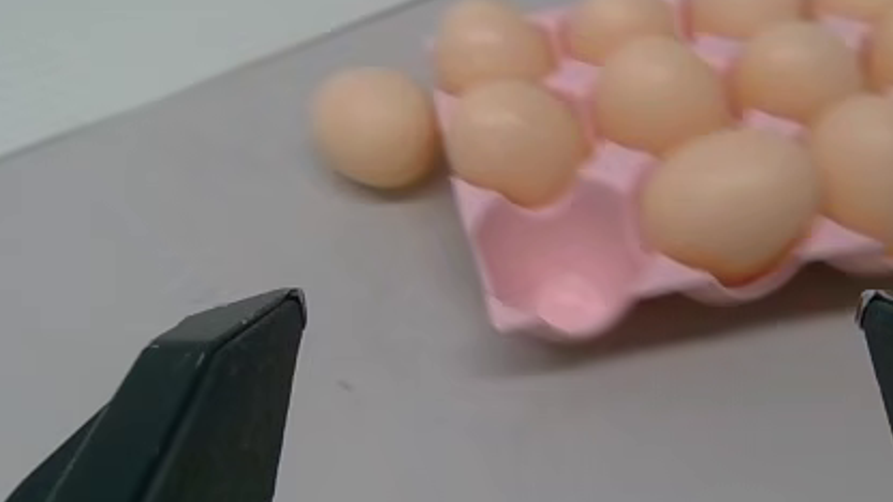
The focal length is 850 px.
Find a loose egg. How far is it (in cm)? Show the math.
Location: (378, 129)
Edge pixels: (375, 67), (375, 187)
Span in pixels = 187 - 67 = 120 px
Actual span ~ 3.9 cm
Depth = focal length * actual span / span in pixels = 850 * 3.9 / 120 = 27.6 cm
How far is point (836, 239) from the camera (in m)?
0.223
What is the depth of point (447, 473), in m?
0.213
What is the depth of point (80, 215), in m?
0.282
